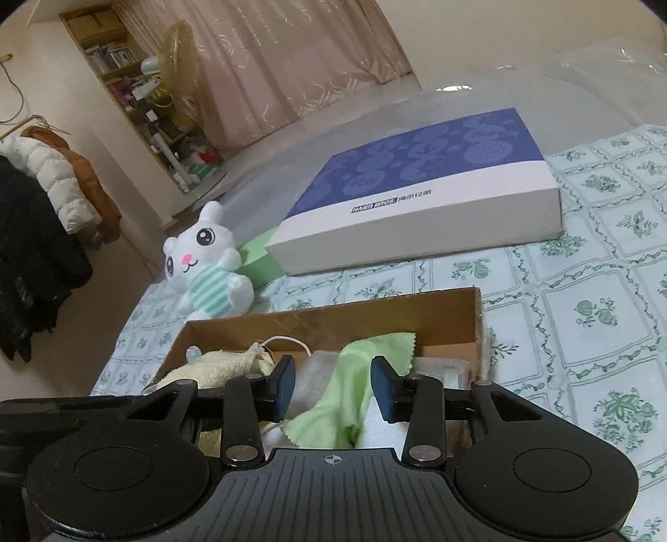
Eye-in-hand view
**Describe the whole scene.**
A black gripper is in front of an open cardboard box filled with cloths, including a light green one. Behind it, a white bunny toy and a large blue and white box sit on a surface covered with a leafy patterned cloth. Jackets hang on the left, with shelves and a pink curtain in the background.

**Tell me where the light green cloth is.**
in the open cardboard box

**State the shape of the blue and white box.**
flat and rectangular

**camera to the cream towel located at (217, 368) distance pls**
0.24 m.

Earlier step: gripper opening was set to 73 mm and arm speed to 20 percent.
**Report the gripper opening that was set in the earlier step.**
73 mm

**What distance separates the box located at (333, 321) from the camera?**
0.26 m.

